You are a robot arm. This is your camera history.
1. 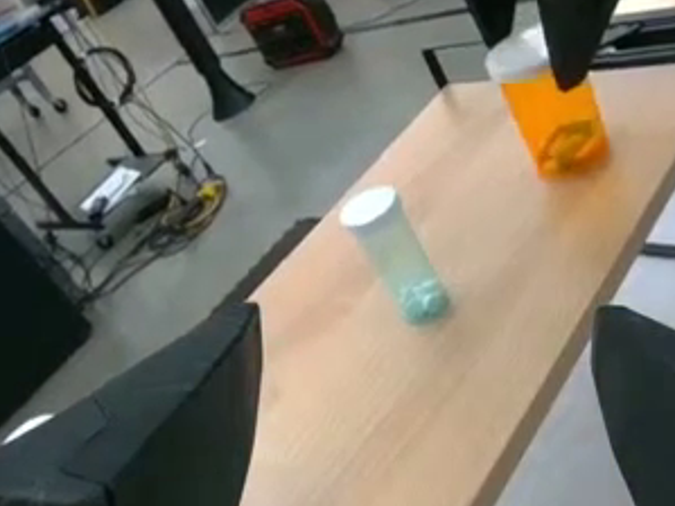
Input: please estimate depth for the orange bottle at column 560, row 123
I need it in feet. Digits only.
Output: 1.2
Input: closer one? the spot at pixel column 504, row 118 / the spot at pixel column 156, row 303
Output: spot at pixel column 504, row 118
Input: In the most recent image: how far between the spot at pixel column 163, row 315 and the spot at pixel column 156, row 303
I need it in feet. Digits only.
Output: 0.3
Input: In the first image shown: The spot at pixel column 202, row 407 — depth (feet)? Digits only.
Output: 0.3
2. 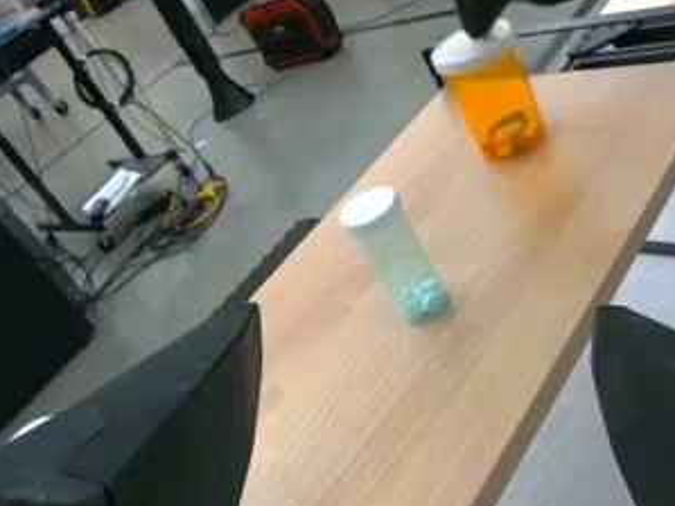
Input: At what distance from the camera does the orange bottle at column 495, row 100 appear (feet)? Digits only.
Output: 1.3
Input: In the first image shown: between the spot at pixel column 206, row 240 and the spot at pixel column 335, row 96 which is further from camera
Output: spot at pixel column 335, row 96
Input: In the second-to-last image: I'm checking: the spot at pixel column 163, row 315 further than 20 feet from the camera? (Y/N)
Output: N.
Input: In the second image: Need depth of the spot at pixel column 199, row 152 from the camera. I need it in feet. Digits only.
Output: 11.5
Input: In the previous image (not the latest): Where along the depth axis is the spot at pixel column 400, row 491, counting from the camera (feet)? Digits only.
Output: 0.9
